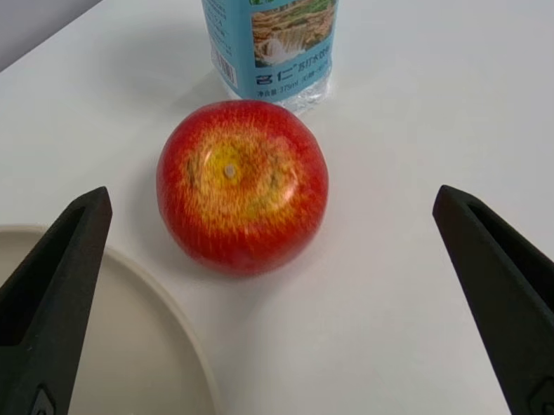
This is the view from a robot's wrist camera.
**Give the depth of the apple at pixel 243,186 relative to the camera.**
17.4 cm.

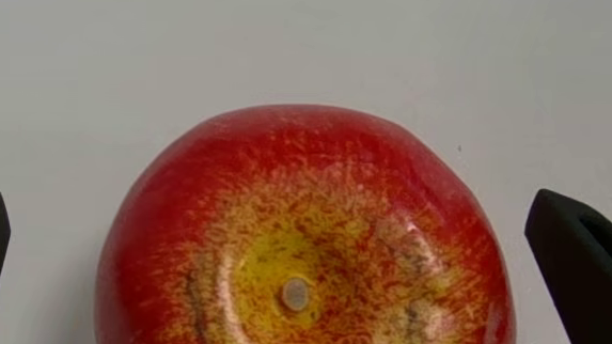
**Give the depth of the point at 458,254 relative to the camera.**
10.5 cm.

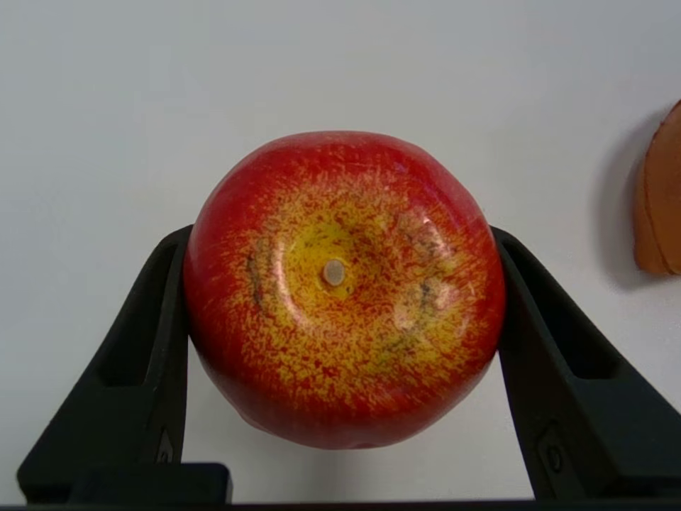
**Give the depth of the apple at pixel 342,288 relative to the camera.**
8.6 cm.

